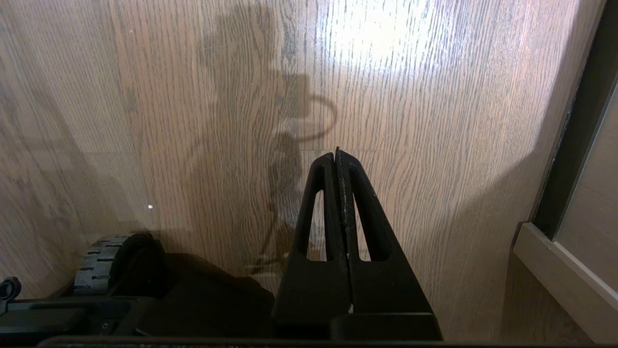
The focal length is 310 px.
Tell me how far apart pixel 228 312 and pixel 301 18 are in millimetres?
432

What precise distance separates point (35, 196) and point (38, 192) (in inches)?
0.48

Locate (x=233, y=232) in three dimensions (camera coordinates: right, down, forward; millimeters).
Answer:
(-123, 103, 530)

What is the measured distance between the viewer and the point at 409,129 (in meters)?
0.456

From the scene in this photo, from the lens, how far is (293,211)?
20.09 inches

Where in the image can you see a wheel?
(98, 264)

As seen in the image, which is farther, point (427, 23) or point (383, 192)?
point (383, 192)

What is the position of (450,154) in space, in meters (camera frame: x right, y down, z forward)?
(0.224, -0.026, 0.471)

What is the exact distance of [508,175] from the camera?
0.485 metres

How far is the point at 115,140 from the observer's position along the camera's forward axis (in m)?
0.471

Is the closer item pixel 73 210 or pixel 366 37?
pixel 366 37

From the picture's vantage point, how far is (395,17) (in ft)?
1.307

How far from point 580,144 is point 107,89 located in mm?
667

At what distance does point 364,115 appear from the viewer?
0.448 meters

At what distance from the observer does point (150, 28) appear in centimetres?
40.8

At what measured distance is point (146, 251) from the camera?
50.0 cm

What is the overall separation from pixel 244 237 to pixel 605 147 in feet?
1.735

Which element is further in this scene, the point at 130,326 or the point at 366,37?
the point at 366,37
